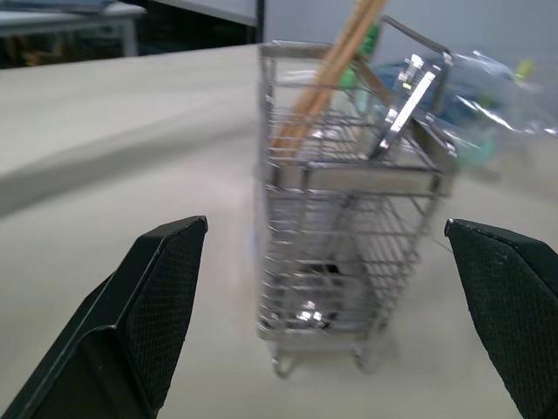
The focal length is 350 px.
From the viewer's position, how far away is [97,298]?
6.1 cm

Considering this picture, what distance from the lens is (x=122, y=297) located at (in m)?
0.061

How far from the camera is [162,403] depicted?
68mm

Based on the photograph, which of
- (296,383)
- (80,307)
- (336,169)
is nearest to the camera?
(80,307)

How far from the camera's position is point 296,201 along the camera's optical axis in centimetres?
15.6

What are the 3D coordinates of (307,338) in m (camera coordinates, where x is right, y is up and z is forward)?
(0.020, -0.081, 0.221)

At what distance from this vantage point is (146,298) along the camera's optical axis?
2.50 inches

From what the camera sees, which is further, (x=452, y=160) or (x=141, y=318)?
(x=452, y=160)

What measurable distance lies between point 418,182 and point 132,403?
135 mm

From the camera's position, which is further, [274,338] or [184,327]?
[274,338]

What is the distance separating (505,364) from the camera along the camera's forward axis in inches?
2.91

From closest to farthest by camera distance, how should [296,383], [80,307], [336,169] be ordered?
[80,307], [336,169], [296,383]

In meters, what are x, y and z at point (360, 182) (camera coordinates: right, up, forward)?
(0.036, 0.013, 0.148)

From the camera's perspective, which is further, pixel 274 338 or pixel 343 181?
pixel 274 338

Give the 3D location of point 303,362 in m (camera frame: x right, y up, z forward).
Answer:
(0.017, -0.095, 0.216)

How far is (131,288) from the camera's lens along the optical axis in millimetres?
62

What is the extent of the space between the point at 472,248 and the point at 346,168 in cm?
6.5

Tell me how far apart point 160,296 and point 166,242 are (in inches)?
0.48

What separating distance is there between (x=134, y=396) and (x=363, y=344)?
7.32 inches

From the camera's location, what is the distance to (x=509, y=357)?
0.073 meters

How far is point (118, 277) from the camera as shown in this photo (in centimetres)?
6.5
